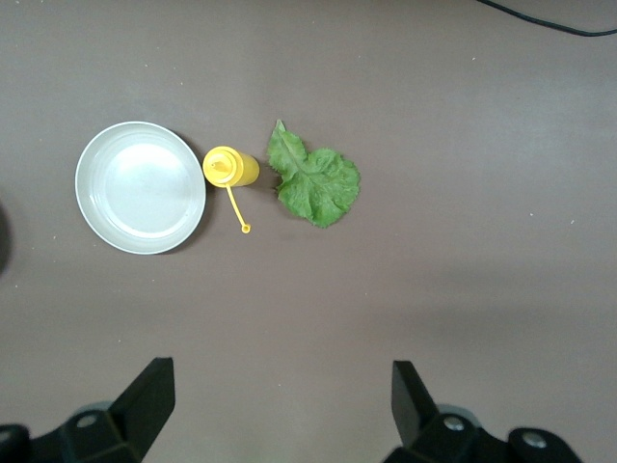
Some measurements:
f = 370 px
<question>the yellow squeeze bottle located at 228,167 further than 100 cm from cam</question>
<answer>nope</answer>
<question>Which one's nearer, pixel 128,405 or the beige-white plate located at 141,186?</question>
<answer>pixel 128,405</answer>
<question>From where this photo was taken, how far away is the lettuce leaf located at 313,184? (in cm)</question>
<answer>56.1</answer>
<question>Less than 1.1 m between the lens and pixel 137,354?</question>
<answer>yep</answer>
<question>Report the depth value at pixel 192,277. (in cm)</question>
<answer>60.3</answer>
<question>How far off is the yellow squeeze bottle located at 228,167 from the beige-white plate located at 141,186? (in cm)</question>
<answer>22.5</answer>
